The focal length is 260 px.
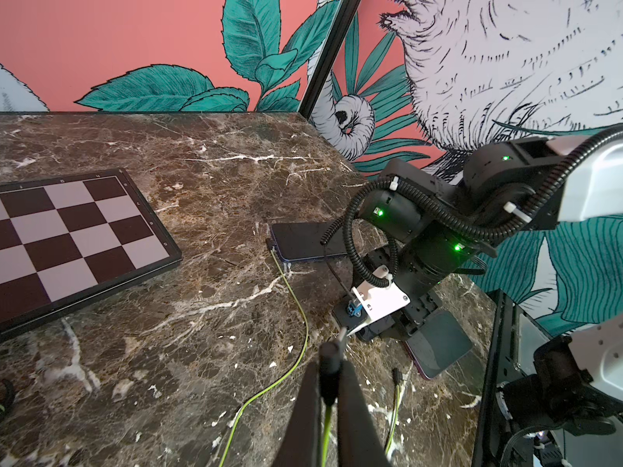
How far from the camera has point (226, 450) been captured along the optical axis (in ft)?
0.801

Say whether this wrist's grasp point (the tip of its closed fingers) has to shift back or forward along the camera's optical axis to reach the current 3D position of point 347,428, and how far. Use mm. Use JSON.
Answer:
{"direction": "back", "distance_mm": 30}

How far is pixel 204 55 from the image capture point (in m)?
0.526

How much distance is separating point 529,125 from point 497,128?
0.187 ft

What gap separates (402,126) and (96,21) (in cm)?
61.8

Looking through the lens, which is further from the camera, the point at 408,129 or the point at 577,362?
the point at 408,129

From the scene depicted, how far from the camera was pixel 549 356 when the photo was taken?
0.343 metres

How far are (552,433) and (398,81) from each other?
734mm

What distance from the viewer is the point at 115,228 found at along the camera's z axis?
0.983ft

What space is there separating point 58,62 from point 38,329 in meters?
0.364

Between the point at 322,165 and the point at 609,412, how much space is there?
0.600 metres

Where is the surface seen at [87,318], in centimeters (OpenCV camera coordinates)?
(-21.0, 7.5, 26.6)

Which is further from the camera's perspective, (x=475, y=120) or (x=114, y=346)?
(x=475, y=120)

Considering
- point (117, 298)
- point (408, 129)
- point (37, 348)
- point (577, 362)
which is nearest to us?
point (37, 348)

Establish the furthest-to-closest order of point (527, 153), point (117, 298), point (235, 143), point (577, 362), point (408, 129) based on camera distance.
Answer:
point (408, 129) → point (235, 143) → point (577, 362) → point (117, 298) → point (527, 153)

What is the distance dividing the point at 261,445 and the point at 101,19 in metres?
0.560

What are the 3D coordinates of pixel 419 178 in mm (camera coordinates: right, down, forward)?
(106, -51, 249)

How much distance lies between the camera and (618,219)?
46.5 centimetres

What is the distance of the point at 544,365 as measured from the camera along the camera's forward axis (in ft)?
1.144

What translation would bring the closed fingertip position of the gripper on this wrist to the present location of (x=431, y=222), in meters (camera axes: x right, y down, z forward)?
(0.113, -0.059, 0.157)

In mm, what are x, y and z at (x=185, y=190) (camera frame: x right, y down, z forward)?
(-191, -63, 414)

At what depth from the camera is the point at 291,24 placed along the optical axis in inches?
23.88

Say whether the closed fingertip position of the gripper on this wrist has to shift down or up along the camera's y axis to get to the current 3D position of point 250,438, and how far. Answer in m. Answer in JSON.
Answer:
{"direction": "down", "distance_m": 0.133}

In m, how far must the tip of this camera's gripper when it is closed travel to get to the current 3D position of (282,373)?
0.236

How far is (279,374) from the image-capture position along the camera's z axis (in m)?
0.304

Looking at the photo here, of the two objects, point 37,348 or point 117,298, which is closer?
point 37,348

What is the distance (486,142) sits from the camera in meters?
0.562
